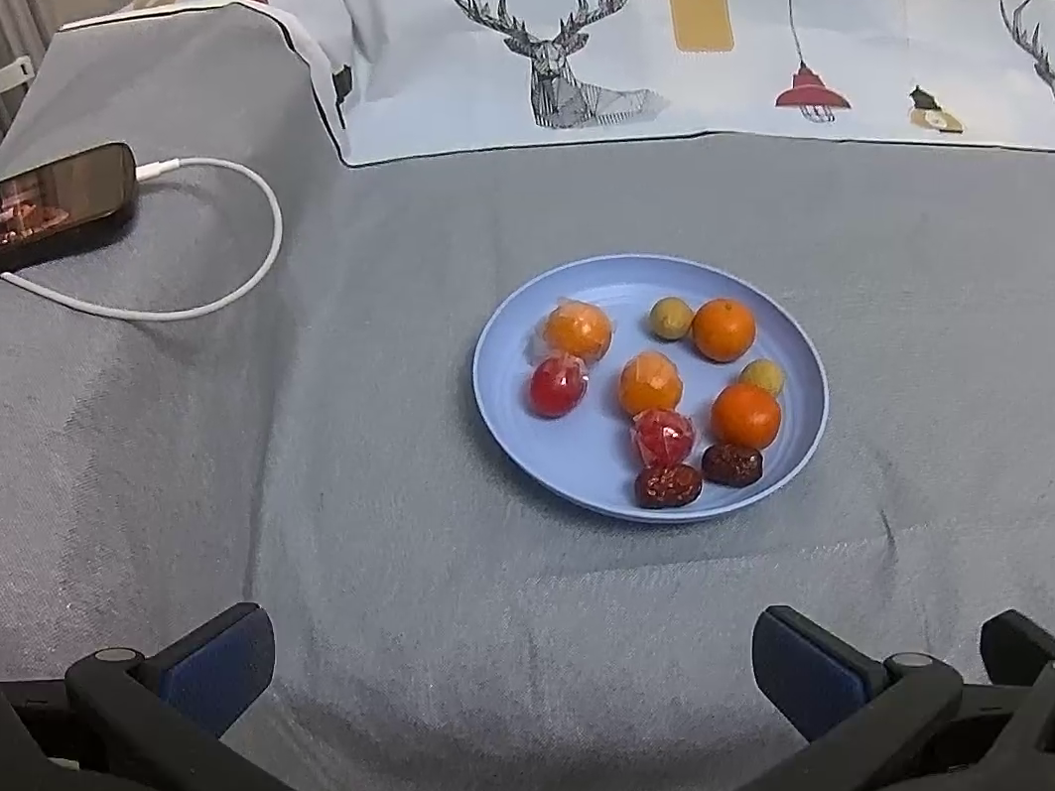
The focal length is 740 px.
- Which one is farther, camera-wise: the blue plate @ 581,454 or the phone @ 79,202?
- The blue plate.
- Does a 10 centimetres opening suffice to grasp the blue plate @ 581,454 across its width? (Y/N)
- N.
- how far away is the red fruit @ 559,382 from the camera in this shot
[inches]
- 15.8 inches.
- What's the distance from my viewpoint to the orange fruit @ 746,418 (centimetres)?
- 38.4 centimetres.
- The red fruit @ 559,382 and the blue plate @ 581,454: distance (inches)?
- 1.6 inches.
